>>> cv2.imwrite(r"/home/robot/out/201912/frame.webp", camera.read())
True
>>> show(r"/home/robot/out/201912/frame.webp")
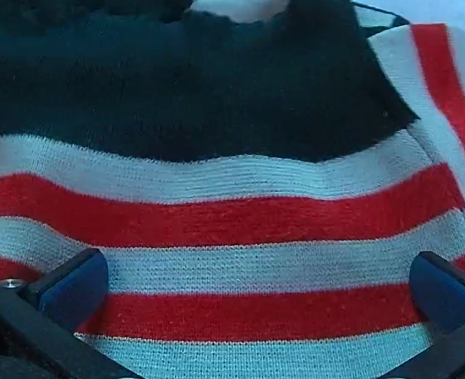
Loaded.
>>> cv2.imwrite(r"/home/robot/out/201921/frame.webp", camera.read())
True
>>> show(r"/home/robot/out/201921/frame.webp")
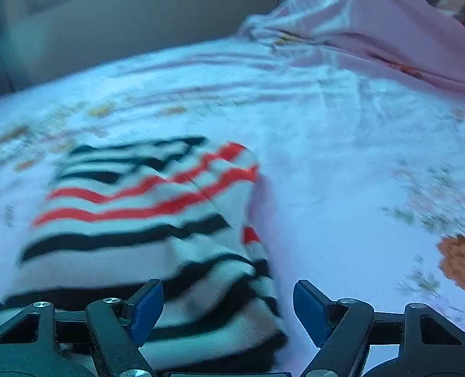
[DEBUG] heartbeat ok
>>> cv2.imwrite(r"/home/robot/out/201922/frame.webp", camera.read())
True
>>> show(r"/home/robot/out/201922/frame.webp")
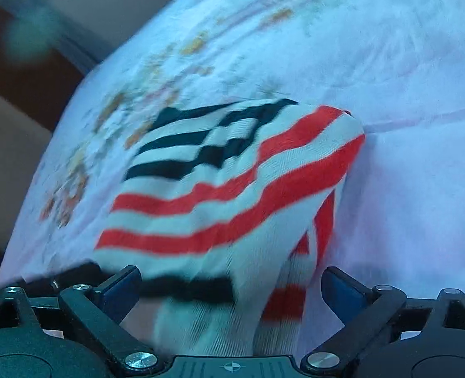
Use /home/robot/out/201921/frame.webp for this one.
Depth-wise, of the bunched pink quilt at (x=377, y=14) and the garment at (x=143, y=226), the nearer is the garment.
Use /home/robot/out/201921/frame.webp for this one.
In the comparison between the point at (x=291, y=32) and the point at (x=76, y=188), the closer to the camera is the point at (x=76, y=188).
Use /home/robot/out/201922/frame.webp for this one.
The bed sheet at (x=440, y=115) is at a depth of 6.7 inches.
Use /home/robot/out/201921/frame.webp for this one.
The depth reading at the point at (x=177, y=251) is 8.1 inches.
